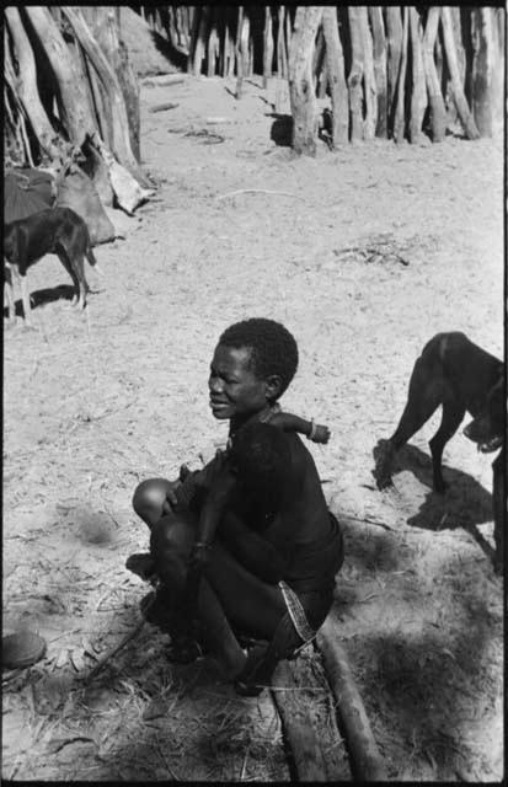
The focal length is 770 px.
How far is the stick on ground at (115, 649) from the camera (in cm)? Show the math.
Edge pixels: (82, 682), (145, 621)
Physical span ≈ 32.5 cm
Apparent span = √((145 − 82)² + (682 − 621)²) = 88 px
Distance = focal length × physical span / apparent span = 770 × 32.5 / 88 = 284.4 cm
